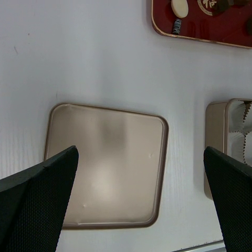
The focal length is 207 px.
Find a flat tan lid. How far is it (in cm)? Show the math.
Pixel: (105, 165)
Opposite edges: (96, 229), (110, 109)
Apparent span = sqrt((110 - 96)^2 + (229 - 109)^2) = 121 px
Actual span: about 18.9 cm
Distance = focal length * actual span / apparent span = 207 * 18.9 / 121 = 32.3 cm
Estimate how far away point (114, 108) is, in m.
0.322
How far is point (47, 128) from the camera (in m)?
0.296
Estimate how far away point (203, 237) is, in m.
0.379
